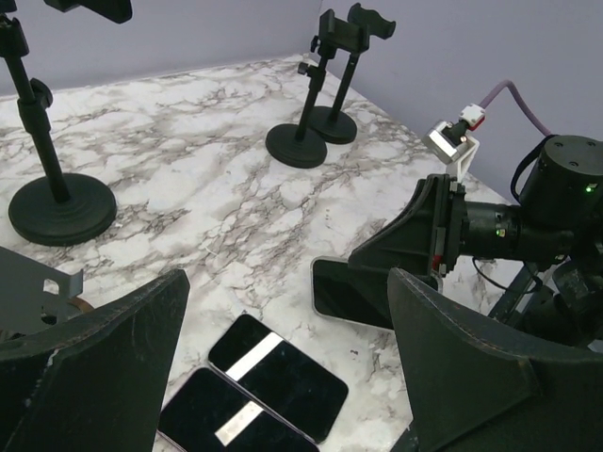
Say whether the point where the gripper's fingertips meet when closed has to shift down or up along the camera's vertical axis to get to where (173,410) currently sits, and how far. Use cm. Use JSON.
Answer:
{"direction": "down", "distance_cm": 14.7}

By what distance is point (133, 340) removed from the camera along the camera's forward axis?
102 millimetres

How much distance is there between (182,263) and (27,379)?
40.2 centimetres

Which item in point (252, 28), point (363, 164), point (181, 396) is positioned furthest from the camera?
point (252, 28)

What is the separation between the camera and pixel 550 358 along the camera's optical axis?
5.7 cm

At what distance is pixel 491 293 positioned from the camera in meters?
0.560

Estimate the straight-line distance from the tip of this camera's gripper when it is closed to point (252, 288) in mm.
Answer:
315

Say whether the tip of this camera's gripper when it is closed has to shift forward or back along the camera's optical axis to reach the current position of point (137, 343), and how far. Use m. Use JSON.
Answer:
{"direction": "back", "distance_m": 0.046}

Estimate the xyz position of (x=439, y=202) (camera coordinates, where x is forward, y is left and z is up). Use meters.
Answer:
(0.349, -0.128, 0.026)

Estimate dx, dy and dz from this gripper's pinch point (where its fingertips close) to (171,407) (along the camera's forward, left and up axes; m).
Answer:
(0.189, 0.117, -0.144)

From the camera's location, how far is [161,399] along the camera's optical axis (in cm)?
12.1

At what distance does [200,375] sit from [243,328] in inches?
2.61

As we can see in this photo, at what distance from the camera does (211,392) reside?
14.02 inches

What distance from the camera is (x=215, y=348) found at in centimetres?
38.3

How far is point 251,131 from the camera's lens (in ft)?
2.202

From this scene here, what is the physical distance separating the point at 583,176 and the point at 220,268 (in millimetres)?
381

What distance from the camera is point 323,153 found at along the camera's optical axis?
25.93 inches

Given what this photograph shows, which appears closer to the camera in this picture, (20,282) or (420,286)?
(420,286)

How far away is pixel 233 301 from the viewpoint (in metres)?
0.436

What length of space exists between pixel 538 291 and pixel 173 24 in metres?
0.784

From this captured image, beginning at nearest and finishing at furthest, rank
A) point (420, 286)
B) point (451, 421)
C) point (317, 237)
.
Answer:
point (451, 421)
point (420, 286)
point (317, 237)

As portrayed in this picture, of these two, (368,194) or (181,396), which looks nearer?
(181,396)

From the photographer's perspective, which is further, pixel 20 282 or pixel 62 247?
pixel 62 247

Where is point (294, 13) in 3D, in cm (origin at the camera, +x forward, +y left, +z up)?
(86.6, 2.4, 51.3)

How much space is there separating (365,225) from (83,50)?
21.54 inches

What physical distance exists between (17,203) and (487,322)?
50.7 centimetres

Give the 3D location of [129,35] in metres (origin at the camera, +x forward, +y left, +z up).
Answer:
(0.640, 0.307, 0.342)
